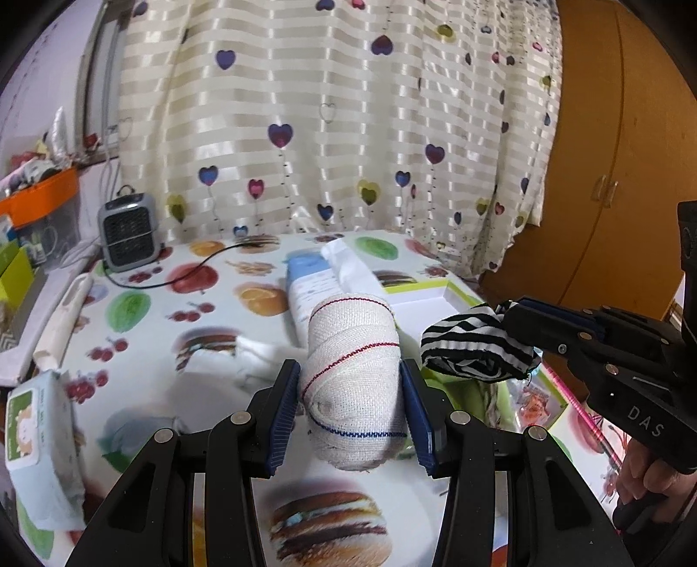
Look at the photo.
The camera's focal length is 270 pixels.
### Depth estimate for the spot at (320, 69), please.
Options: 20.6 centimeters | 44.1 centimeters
44.1 centimeters

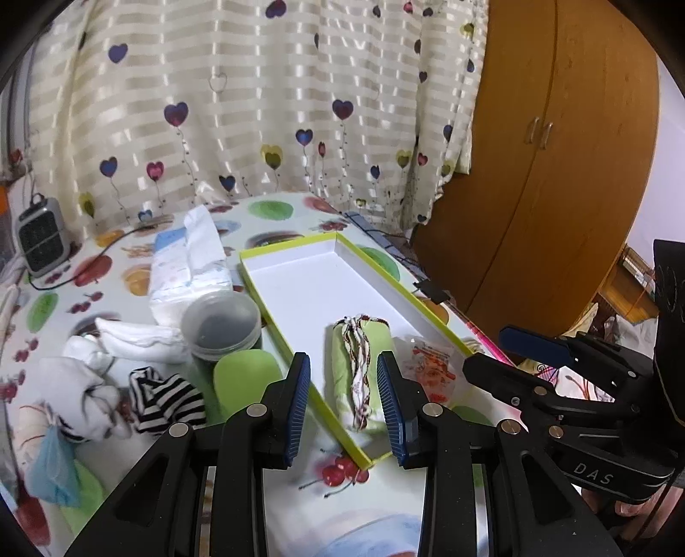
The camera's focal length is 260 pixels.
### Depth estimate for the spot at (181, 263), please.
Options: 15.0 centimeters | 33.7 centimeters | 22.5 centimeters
22.5 centimeters

